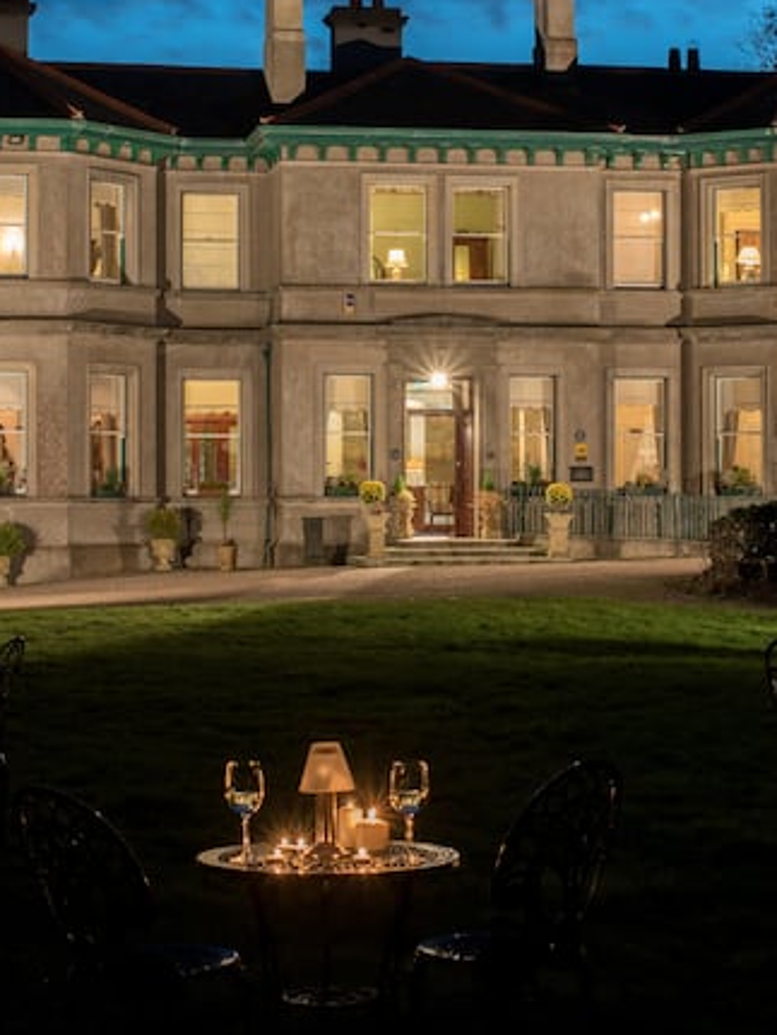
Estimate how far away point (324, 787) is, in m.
7.41
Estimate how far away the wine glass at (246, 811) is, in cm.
764.5
